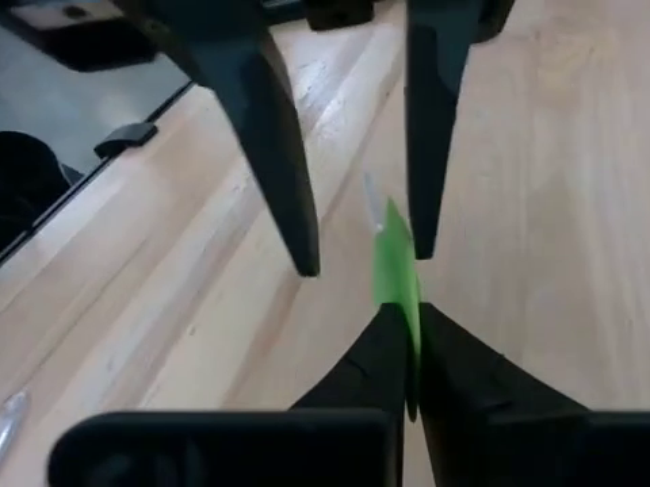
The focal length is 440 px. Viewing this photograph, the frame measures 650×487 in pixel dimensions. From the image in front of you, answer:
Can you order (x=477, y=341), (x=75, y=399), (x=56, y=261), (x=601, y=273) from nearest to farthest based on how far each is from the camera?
(x=477, y=341)
(x=601, y=273)
(x=75, y=399)
(x=56, y=261)

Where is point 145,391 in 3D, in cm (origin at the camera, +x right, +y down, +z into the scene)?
(-7.2, 6.0, 18.3)

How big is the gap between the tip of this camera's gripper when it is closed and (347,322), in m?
0.065

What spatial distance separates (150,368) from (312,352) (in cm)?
7.3

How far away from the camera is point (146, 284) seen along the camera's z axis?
0.236m

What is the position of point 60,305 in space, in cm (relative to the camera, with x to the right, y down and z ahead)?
(-14.4, 3.4, 25.1)

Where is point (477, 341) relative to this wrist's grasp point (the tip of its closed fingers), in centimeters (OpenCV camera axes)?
(0.8, -0.1, -2.8)

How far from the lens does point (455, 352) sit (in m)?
0.075

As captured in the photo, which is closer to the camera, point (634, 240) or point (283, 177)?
point (283, 177)

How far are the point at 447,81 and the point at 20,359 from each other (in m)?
0.239

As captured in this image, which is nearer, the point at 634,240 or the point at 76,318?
the point at 634,240

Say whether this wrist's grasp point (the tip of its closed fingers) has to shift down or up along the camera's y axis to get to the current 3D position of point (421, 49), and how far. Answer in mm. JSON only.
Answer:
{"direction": "up", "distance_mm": 62}

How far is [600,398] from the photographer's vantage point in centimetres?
11.7

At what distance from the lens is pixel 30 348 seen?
23.1 cm

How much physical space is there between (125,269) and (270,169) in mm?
184

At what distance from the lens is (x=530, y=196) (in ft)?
0.605

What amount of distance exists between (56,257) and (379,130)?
0.219 m

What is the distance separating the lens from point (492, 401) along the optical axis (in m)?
0.059

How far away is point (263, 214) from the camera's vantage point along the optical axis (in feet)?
0.812

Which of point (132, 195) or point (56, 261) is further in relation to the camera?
point (132, 195)

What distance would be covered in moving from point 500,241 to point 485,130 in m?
0.087

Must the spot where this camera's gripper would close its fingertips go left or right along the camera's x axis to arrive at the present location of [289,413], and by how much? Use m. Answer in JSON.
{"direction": "left", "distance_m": 0.023}

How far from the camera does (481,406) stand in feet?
0.190

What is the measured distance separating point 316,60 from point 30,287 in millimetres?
286

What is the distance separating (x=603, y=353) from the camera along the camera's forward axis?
126 mm

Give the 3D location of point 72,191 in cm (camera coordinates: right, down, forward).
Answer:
(-19.9, -4.1, 36.6)

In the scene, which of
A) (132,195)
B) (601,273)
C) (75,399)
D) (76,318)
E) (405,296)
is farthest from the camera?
(132,195)
